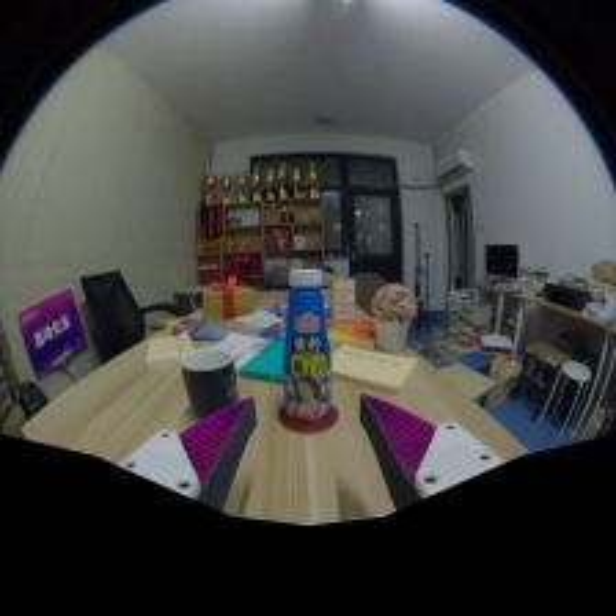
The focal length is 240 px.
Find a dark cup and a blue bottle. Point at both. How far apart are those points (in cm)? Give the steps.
Dark cup: at (210, 380), depth ≈ 27.8 cm
Blue bottle: at (306, 350), depth ≈ 30.4 cm
Gap in the image plane ≈ 12.8 cm
Depth gap = 30.4 - 27.8 = 2.6 cm
Total distance = √(gap in the image plane² + depth gap²) = √(12.8² + 2.6²) = 13.1 cm
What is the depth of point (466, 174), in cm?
238.3
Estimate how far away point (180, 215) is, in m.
2.58
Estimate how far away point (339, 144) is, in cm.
314.8
